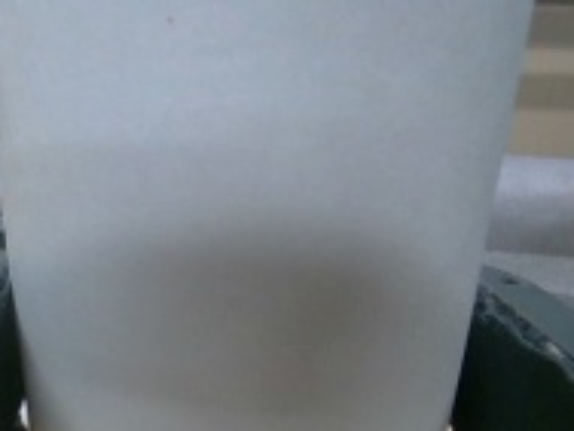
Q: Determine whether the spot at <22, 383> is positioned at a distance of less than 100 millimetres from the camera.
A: yes
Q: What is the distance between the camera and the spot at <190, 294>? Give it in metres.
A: 0.060 metres
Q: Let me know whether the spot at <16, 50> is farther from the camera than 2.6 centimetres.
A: yes
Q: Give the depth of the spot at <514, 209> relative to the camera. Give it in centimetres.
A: 206.7 centimetres
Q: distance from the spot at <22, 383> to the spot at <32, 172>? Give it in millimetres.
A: 35 millimetres
